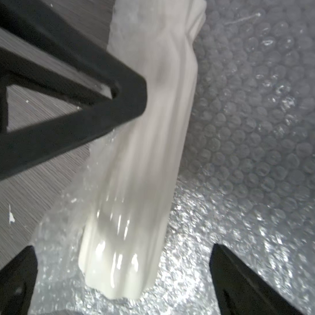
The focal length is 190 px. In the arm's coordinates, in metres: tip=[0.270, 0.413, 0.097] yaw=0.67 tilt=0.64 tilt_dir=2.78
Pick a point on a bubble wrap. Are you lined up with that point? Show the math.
Bubble wrap: pixel (296, 118)
Going straight down, the gripper lands at: (163, 212)
Offset right in the picture ≈ 0.094 m
Offset up in the picture ≈ 0.069 m
Picture right, in the arm's axes = (cos(yaw), sin(yaw)) = (cos(0.67), sin(0.67)) = (0.784, 0.621)
Picture up, in the arm's axes = (-sin(yaw), cos(yaw)) = (-0.621, 0.784)
Move = offset right × picture right + offset up × picture up = 0.094 × (0.784, 0.621) + 0.069 × (-0.621, 0.784) = (0.031, 0.112) m
Goal = tip + move = (0.270, 0.413) + (0.031, 0.112) = (0.301, 0.525) m
Distance to move = √(0.031² + 0.112²) = 0.116 m
Lined up (within 0.02 m)? 0.116 ≥ 0.02, so no
